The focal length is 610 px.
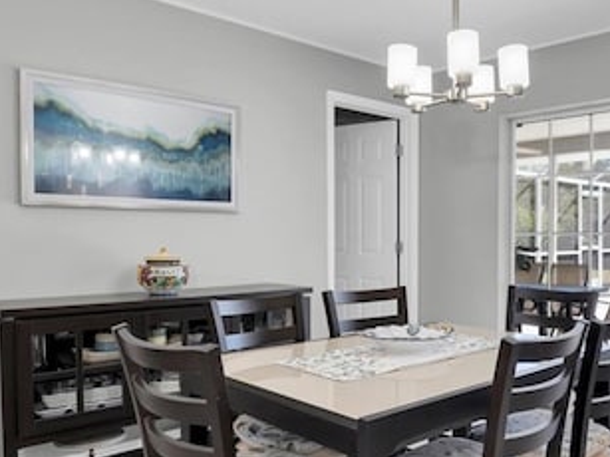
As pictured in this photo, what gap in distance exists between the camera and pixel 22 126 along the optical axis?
3.11 m

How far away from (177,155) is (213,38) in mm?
754

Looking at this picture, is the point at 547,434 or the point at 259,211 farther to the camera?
the point at 259,211

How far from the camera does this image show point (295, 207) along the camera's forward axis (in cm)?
412

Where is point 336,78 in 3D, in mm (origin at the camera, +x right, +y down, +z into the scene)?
(246, -1052, 4337)

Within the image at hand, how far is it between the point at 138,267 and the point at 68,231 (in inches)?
15.2

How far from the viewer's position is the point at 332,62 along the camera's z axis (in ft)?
14.2

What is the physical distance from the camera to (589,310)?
8.43 ft

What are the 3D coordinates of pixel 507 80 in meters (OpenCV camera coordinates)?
(0.77, -0.56, 2.23)

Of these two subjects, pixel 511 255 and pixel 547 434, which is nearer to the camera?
pixel 547 434

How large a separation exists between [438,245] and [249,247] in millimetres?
1573

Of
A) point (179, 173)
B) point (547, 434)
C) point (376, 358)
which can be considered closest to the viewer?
point (547, 434)

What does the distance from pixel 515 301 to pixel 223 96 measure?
83.3 inches

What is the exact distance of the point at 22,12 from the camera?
3139 millimetres

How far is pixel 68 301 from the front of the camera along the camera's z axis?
116 inches

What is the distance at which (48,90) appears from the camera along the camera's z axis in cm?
319

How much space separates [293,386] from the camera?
5.74 feet

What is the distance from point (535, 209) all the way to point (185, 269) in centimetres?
239

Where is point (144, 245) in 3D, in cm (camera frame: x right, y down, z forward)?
(-85, 10, 347)

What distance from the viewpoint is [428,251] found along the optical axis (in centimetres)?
472

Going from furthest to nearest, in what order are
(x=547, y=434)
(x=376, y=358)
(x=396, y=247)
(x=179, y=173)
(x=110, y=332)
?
(x=396, y=247) → (x=179, y=173) → (x=110, y=332) → (x=376, y=358) → (x=547, y=434)

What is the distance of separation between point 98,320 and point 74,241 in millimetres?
577

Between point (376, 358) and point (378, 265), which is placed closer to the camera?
point (376, 358)
